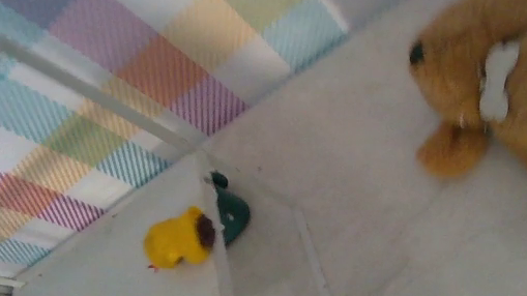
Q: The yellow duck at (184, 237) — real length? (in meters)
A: 0.052 meters
